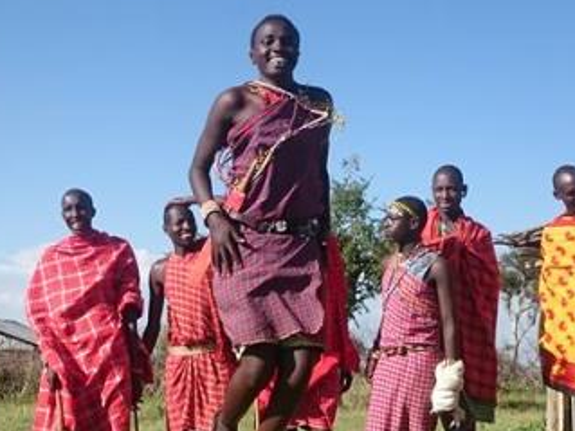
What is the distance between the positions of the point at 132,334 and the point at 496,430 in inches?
350

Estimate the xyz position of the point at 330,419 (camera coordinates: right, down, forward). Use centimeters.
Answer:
(29, 137, 686)

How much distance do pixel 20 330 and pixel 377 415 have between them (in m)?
20.9

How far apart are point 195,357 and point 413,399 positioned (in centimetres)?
145

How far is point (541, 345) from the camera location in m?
7.32

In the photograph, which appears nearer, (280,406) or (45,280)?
(280,406)

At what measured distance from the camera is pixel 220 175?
4.56 meters

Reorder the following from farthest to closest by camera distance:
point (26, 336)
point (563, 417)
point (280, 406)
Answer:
1. point (26, 336)
2. point (563, 417)
3. point (280, 406)

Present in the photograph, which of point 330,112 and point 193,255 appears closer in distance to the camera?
point 330,112

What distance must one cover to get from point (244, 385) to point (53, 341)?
2321mm

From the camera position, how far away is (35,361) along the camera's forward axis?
23.3 m

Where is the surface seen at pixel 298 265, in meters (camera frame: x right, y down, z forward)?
(0.05, 0.22, 4.47)

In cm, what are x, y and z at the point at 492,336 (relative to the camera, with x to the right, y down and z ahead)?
(145, 85, 729)

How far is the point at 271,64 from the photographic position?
4.56 meters

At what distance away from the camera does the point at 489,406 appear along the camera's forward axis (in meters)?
7.21

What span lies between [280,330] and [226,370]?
234 cm

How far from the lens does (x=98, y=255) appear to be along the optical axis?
21.3ft

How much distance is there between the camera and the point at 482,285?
730 centimetres

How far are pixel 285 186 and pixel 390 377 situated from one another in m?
2.66

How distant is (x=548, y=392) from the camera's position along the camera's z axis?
11.5m

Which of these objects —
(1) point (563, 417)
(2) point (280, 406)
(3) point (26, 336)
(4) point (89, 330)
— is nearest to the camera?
(2) point (280, 406)

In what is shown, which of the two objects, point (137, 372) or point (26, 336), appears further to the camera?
point (26, 336)

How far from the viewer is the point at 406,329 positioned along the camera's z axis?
673 centimetres
